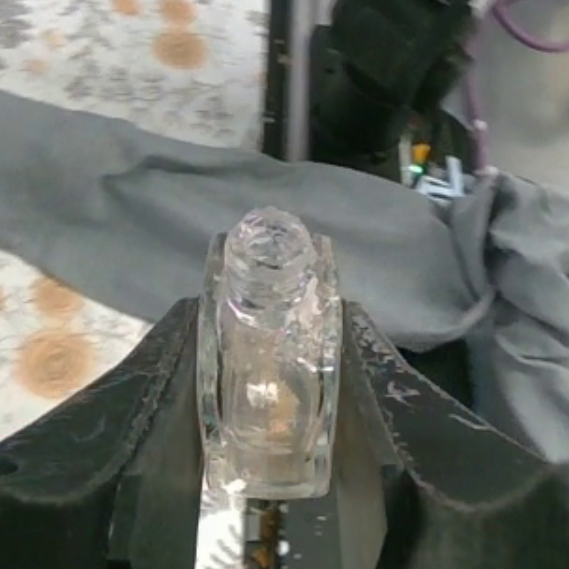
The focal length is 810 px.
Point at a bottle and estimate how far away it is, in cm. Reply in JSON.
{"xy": [268, 302], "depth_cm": 11.3}
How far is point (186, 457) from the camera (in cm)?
10.3
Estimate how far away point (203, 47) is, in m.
0.598
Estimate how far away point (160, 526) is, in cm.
8.1
